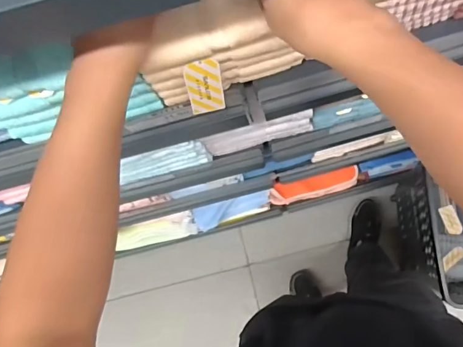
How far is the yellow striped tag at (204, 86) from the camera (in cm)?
45.2
